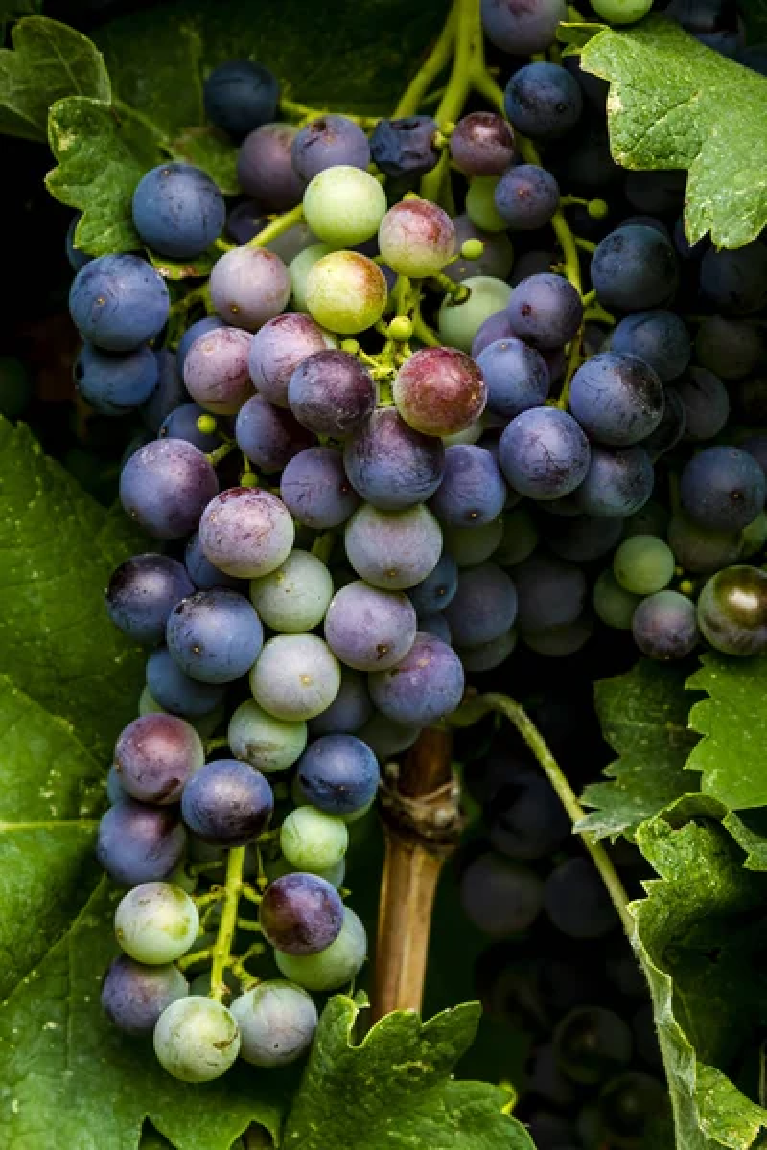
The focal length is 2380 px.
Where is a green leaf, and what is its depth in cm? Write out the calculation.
Pixel: (397, 1087)
Edge pixels: (303, 1078), (507, 1099)
Apparent size = √((507 - 303)² + (1099 - 1078)²) = 205 px
Actual size ≈ 3.0 cm
Distance = focal length × actual size / apparent size = 2380 × 3.0 / 205 = 34.8 cm
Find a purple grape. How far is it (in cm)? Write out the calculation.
Pixel: (167, 487)
Edge pixels: (154, 535), (183, 439)
Apparent size = √((183 - 154)² + (535 - 439)²) = 100 px
Actual size ≈ 1.5 cm
Distance = focal length × actual size / apparent size = 2380 × 1.5 / 100 = 35.7 cm
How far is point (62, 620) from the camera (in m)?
0.382
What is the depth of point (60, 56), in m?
0.366
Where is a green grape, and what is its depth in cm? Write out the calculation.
Pixel: (328, 959)
Edge pixels: (290, 980), (367, 936)
Apparent size = √((367 - 290)² + (980 - 936)²) = 89 px
Actual size ≈ 1.3 cm
Distance = focal length × actual size / apparent size = 2380 × 1.3 / 89 = 34.8 cm
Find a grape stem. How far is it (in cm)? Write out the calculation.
Pixel: (557, 782)
Edge pixels: (486, 694), (633, 930)
Apparent size = √((633 - 486)² + (930 - 694)²) = 278 px
Actual size ≈ 4.6 cm
Distance = focal length × actual size / apparent size = 2380 × 4.6 / 278 = 39.4 cm
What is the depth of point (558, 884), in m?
0.401
